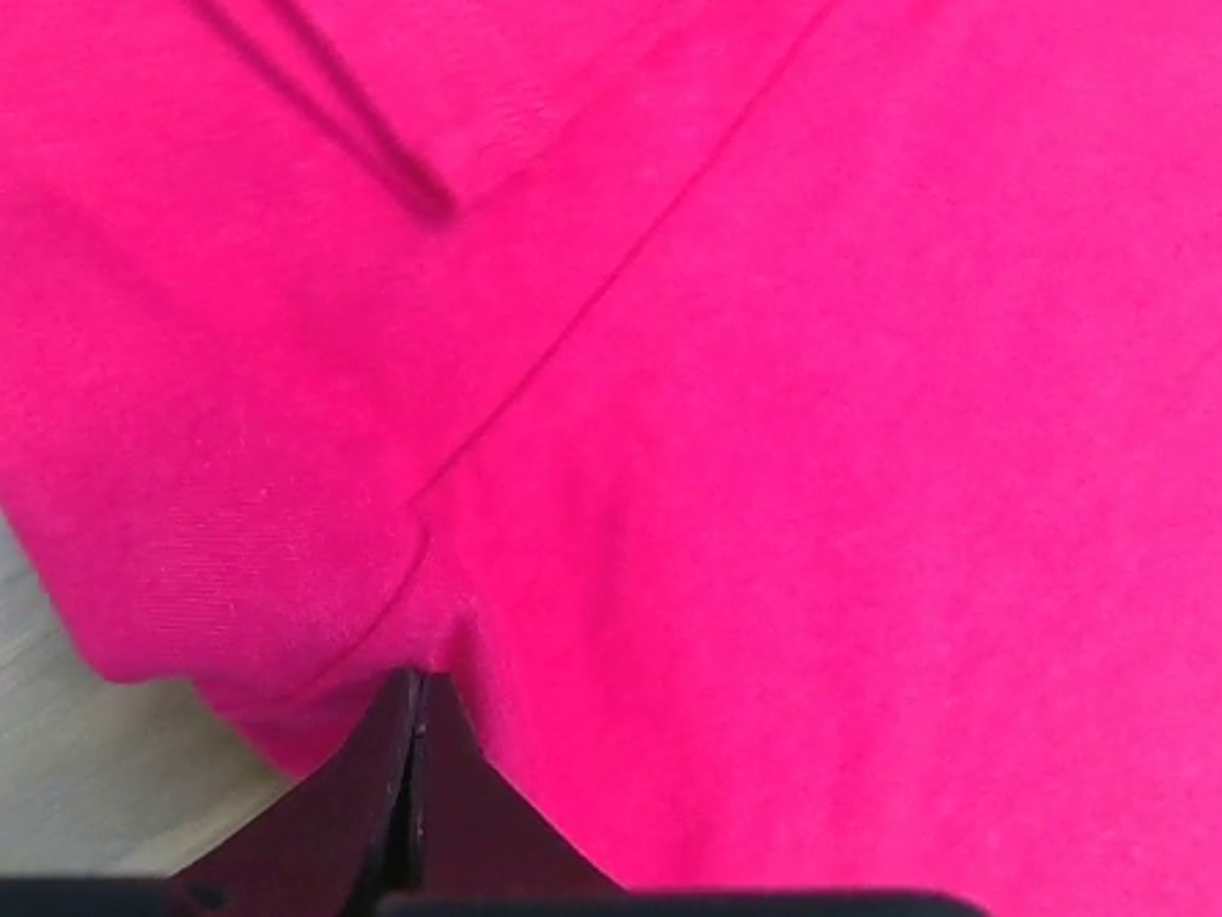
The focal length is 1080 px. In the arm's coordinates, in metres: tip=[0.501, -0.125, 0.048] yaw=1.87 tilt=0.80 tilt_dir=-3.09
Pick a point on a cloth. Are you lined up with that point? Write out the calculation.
Cloth: pixel (740, 328)
Going straight down, the gripper lands at: (405, 664)
Offset right in the image ≈ 0.060 m
Offset up in the image ≈ 0.051 m
Image right, in the arm's axes = (cos(yaw), sin(yaw)) = (cos(1.87), sin(1.87)) = (-0.295, 0.956)
Image up, in the arm's axes = (-sin(yaw), cos(yaw)) = (-0.956, -0.295)
Move = offset right · image right + offset up · image up = 0.060 · (-0.295, 0.956) + 0.051 · (-0.956, -0.295) = (-0.066, 0.042) m
Goal = tip + move = (0.501, -0.125) + (-0.066, 0.042) = (0.435, -0.083) m
Distance to move = √((-0.066)² + 0.042²) = 0.078 m
Lined up (within 0.02 m)? 0.078 ≥ 0.02, so no
